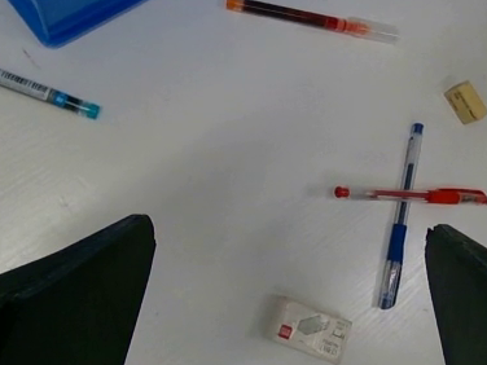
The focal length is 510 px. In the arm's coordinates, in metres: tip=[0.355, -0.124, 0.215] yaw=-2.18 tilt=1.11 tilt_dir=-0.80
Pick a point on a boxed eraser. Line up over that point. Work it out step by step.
Boxed eraser: at (310, 329)
Where the gripper would land: (187, 255)
Error right in the picture ≈ 0.083 m
Error up in the picture ≈ -0.048 m
Picture right, in the arm's axes = (cos(yaw), sin(yaw)) = (cos(-2.18), sin(-2.18)) = (-0.572, -0.820)
Picture up, in the arm's axes = (-sin(yaw), cos(yaw)) = (0.820, -0.572)
Move = error right × picture right + error up × picture up = 0.083 × (-0.572, -0.820) + (-0.048) × (0.820, -0.572) = (-0.087, -0.041) m
Target = tip + move = (0.355, -0.124) + (-0.087, -0.041) = (0.268, -0.165) m
Length of the move = √((-0.087)² + (-0.041)²) = 0.096 m
Lined up to begin with (within 0.02 m)? 0.096 ≥ 0.02, so no
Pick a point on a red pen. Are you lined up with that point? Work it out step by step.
Red pen: at (411, 193)
Where the gripper would land: (187, 255)
Error right in the picture ≈ 0.169 m
Error up in the picture ≈ 0.052 m
Picture right, in the arm's axes = (cos(yaw), sin(yaw)) = (cos(-2.18), sin(-2.18)) = (-0.572, -0.820)
Picture up, in the arm's axes = (-sin(yaw), cos(yaw)) = (0.820, -0.572)
Move = error right × picture right + error up × picture up = 0.169 × (-0.572, -0.820) + 0.052 × (0.820, -0.572) = (-0.054, -0.168) m
Target = tip + move = (0.355, -0.124) + (-0.054, -0.168) = (0.301, -0.292) m
Length of the move = √((-0.054)² + (-0.168)²) = 0.176 m
Lined up (within 0.02 m)? 0.176 ≥ 0.02, so no
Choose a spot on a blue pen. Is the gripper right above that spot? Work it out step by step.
Blue pen: at (400, 218)
Where the gripper would land: (187, 255)
Error right in the picture ≈ 0.162 m
Error up in the picture ≈ 0.032 m
Picture right, in the arm's axes = (cos(yaw), sin(yaw)) = (cos(-2.18), sin(-2.18)) = (-0.572, -0.820)
Picture up, in the arm's axes = (-sin(yaw), cos(yaw)) = (0.820, -0.572)
Move = error right × picture right + error up × picture up = 0.162 × (-0.572, -0.820) + 0.032 × (0.820, -0.572) = (-0.066, -0.151) m
Target = tip + move = (0.355, -0.124) + (-0.066, -0.151) = (0.289, -0.275) m
Length of the move = √((-0.066)² + (-0.151)²) = 0.165 m
Lined up (within 0.02 m)? 0.165 ≥ 0.02, so no
